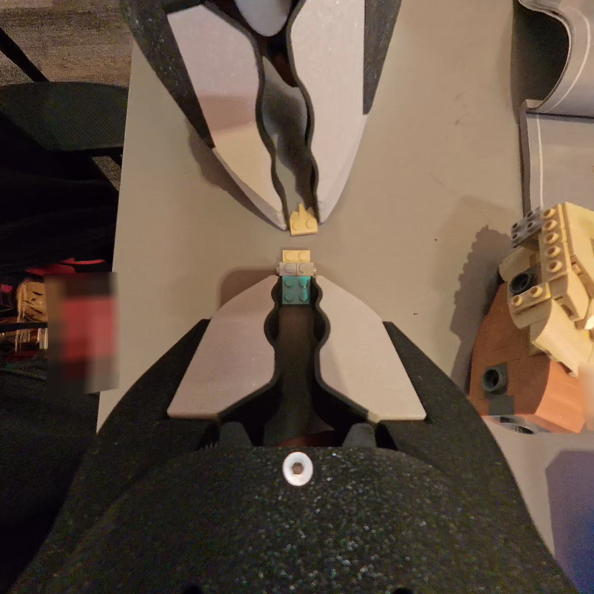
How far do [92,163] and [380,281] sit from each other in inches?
15.84

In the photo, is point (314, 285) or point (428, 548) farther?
point (314, 285)

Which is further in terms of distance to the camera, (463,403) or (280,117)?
(280,117)

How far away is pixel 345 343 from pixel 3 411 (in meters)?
0.20

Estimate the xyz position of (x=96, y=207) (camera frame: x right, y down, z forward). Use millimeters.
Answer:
(-209, -94, 260)

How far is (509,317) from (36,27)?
7.466 ft

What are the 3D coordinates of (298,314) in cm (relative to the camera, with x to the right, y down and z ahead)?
(0.1, 1.0, 14.6)

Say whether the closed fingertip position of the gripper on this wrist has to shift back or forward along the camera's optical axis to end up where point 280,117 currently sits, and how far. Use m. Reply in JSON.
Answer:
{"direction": "forward", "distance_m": 0.026}

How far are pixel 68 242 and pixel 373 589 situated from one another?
273mm

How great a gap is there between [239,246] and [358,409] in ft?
0.39

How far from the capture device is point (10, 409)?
146 mm

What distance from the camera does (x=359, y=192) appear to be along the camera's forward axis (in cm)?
16.0

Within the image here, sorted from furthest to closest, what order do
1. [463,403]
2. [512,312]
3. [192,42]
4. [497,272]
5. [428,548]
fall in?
[497,272] → [512,312] → [192,42] → [463,403] → [428,548]

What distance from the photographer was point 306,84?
9.9 centimetres

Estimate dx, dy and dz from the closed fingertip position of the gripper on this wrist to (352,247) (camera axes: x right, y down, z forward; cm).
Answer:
(3.4, -2.1, 0.9)

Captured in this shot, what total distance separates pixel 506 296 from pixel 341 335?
10.6 centimetres

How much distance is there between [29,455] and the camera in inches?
6.24

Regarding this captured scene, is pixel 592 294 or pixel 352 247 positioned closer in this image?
pixel 592 294

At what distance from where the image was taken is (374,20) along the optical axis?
0.09m

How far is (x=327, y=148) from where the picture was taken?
11.5 centimetres

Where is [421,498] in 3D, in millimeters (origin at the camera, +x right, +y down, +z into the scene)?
(23, 37, 46)

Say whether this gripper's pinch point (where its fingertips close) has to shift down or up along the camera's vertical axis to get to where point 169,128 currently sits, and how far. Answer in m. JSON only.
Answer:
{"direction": "up", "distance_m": 0.105}

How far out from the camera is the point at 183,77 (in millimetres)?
96

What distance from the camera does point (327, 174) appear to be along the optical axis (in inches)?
4.85

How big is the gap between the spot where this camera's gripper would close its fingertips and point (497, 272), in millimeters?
119

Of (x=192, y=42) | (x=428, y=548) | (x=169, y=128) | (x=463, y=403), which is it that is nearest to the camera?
(x=428, y=548)

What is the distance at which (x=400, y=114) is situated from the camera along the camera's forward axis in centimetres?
16.9
